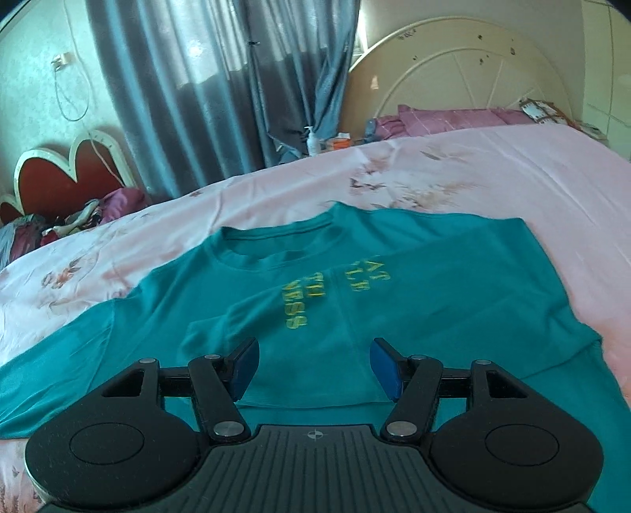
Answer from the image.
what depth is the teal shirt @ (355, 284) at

0.272 m

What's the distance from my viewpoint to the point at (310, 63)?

1.151 m

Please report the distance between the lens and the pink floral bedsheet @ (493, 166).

0.389 m

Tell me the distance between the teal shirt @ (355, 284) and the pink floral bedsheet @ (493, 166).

0.335 m

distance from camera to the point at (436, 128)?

1.178 m

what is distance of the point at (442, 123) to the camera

1.205 m

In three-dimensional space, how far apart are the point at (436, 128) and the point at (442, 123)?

0.080 m

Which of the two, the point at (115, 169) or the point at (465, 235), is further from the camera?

the point at (115, 169)

